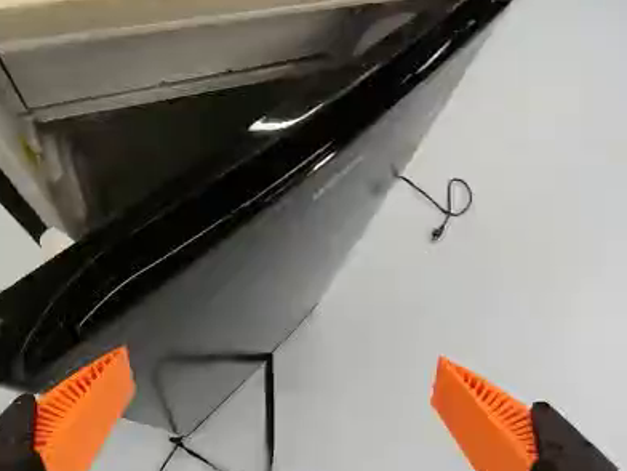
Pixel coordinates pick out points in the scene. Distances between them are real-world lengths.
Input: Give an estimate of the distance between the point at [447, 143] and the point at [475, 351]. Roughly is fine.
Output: roughly 77 centimeters
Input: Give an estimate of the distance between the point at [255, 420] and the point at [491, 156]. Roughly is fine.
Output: roughly 125 centimeters
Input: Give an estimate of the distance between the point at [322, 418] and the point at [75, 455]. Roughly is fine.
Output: roughly 87 centimeters
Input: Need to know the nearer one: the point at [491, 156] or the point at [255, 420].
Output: the point at [255, 420]
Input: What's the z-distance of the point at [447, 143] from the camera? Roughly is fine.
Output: roughly 149 centimeters
